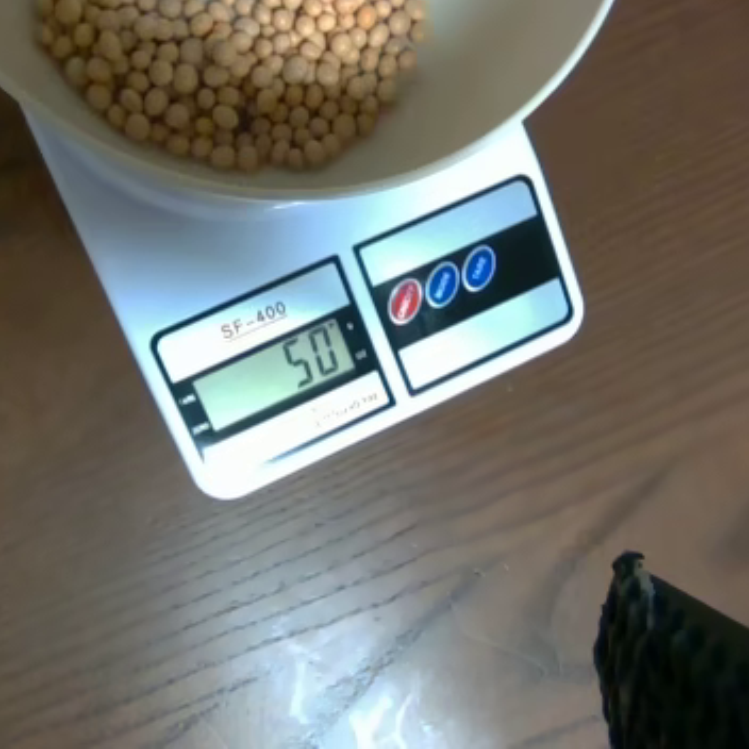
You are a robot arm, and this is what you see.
Operator: Find the gripper-frame vertical offset from the pointing axis to the bowl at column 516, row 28.
Robot: 7.3 centimetres up
Operator: The bowl left of the gripper?
Robot: no
Operator: Out of the blue button at column 481, row 262 and the scale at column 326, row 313, which is closer to the end effector?
Robot: the scale
